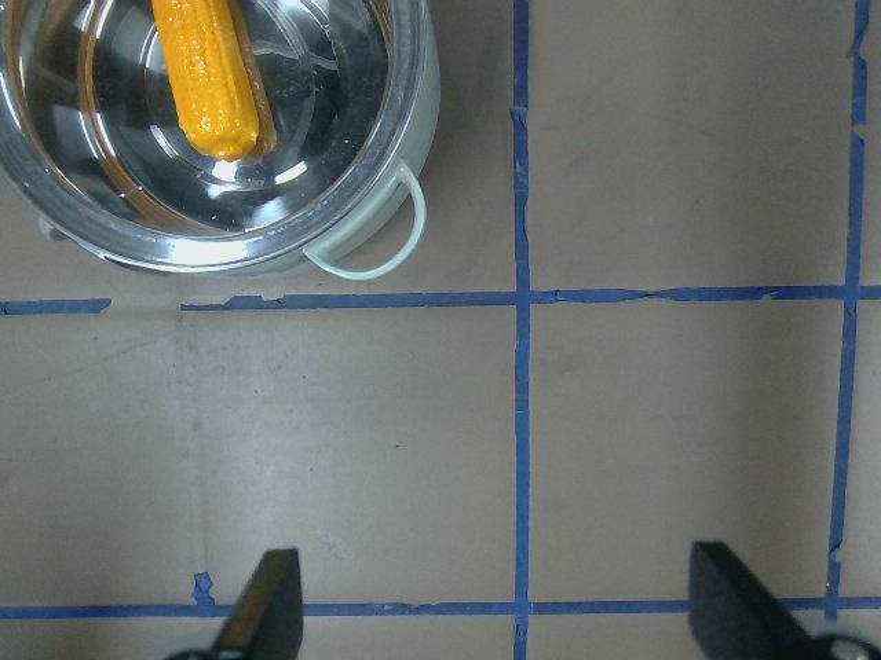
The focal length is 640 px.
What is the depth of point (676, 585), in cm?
48.6
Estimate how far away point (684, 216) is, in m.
0.455
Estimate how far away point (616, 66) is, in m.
0.444
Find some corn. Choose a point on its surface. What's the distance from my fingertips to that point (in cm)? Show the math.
Where the fingertips would meet: at (490, 560), depth ≈ 16.0 cm
Corn: at (218, 117), depth ≈ 36.6 cm
Forward = object depth - fingertip depth = 36.6 - 16.0 = 20.6 cm
Right of the fingertips ≈ -14.0 cm
Down from the fingertips ≈ -17.9 cm
Straight-line distance = √(forward² + right² + down²) = √(20.6² + (-14.0)² + (-17.9)²) = 30.7 cm
